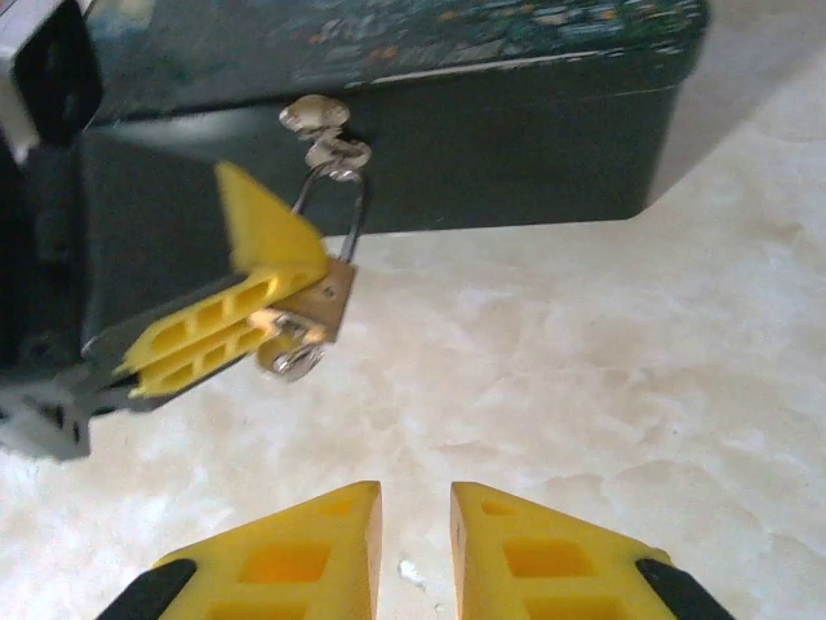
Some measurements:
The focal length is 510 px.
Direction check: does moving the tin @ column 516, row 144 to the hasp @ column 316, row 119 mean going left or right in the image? left
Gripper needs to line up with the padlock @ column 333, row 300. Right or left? left
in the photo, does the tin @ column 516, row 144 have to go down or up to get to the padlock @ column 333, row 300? down
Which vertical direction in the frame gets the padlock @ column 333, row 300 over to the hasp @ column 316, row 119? up
